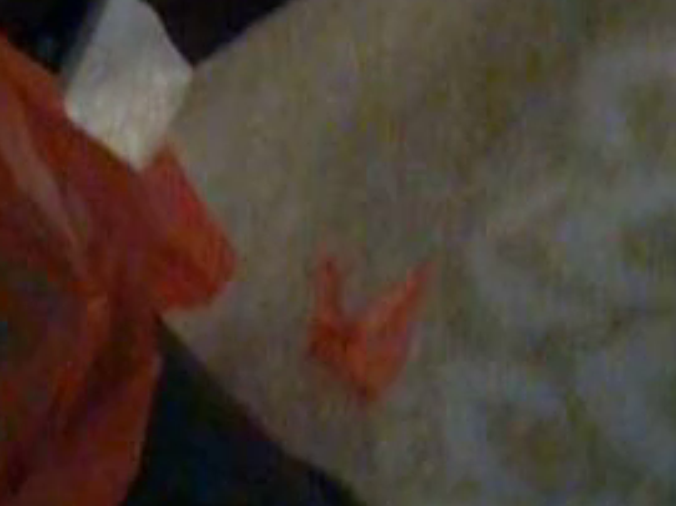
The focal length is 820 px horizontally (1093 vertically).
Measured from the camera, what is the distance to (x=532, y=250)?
0.38m

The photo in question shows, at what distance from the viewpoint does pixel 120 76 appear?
88.0 centimetres

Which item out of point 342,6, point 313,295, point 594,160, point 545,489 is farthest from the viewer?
point 342,6

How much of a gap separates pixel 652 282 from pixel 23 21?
890 millimetres

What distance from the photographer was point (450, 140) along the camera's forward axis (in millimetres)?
453

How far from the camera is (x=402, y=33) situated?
534 mm

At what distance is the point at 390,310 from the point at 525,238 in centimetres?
7.0

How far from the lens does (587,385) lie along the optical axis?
1.084 ft

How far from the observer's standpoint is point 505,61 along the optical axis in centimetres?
45.6

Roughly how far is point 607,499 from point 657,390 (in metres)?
0.04

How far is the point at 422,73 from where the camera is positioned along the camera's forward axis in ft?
1.64

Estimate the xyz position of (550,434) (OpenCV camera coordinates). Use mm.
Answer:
(78, 52, 330)

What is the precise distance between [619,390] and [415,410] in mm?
88

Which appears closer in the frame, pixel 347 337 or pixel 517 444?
pixel 517 444

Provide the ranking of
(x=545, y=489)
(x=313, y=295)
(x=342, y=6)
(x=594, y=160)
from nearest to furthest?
(x=545, y=489) → (x=594, y=160) → (x=313, y=295) → (x=342, y=6)

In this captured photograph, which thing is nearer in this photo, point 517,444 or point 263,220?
point 517,444

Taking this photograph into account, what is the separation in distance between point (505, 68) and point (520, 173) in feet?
0.21

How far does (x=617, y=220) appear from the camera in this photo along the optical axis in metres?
0.36

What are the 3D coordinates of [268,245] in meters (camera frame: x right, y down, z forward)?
(-0.046, -0.004, 0.518)

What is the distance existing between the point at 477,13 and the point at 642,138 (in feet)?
0.47

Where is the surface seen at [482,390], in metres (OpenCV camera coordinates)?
(0.058, 0.043, 0.358)

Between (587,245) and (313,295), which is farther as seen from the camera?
(313,295)

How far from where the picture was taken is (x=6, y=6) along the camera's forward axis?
0.98 meters
